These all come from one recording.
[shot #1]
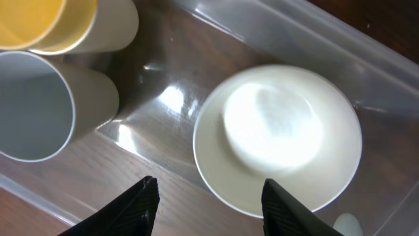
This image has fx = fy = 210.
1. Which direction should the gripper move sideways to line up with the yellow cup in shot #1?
left
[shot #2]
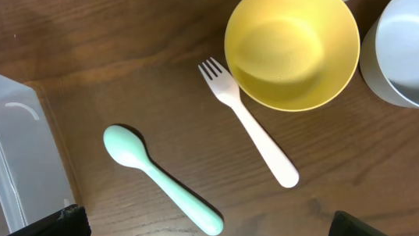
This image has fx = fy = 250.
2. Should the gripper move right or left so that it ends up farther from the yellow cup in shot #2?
left
